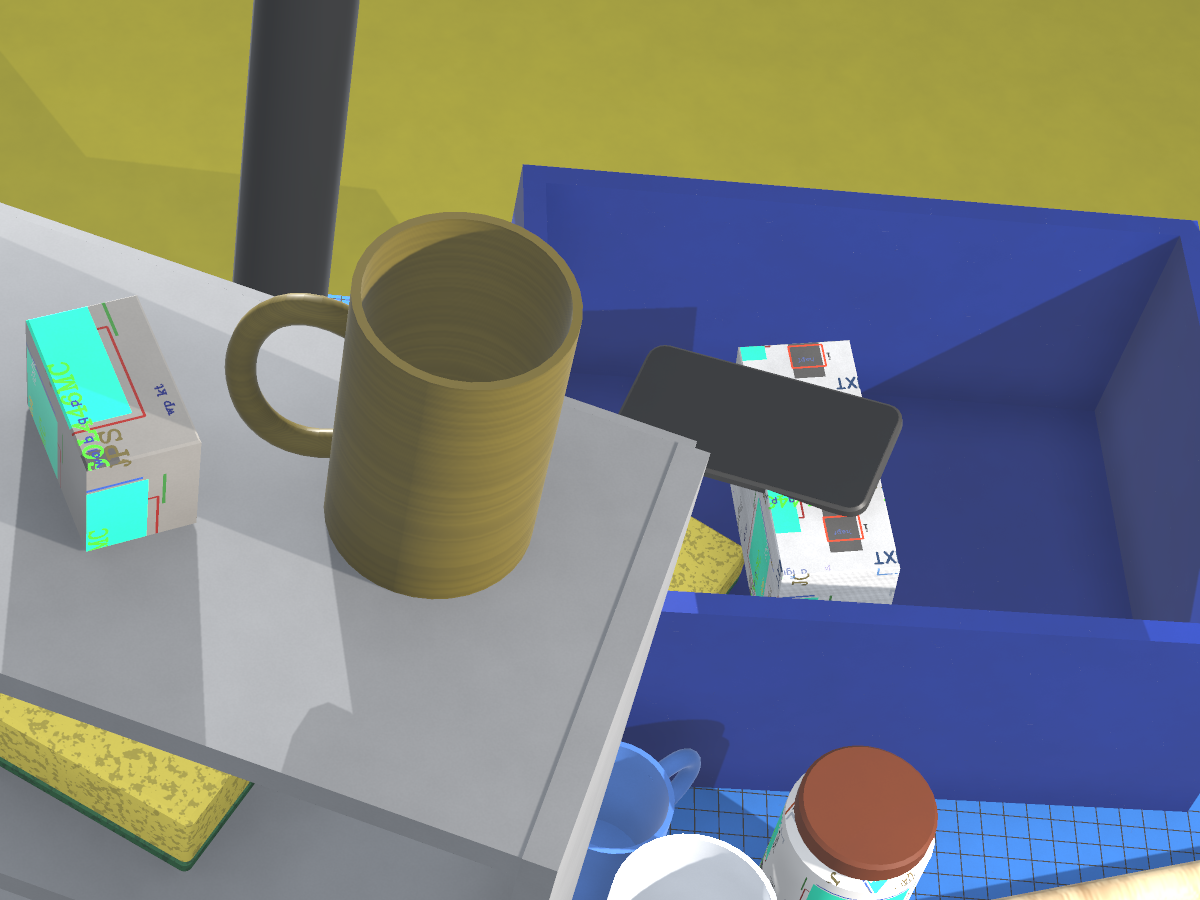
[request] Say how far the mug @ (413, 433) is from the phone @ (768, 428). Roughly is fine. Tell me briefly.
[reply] Around 0.7 metres, point to point.
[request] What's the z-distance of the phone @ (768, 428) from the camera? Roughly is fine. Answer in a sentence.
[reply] That's 1.5 metres.
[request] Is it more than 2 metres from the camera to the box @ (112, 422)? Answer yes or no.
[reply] No.
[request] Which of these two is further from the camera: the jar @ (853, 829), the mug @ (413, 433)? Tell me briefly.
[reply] Farther: the jar
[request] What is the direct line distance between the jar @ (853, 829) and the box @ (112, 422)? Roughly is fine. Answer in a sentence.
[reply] That's roughly 0.6 metres.
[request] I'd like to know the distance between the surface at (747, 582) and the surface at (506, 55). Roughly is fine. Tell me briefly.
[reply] Estimated: 1.7 metres.
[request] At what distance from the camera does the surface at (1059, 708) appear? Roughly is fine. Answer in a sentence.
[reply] The depth is 1.4 metres.
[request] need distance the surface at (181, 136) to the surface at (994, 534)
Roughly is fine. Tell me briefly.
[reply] About 1.6 metres.
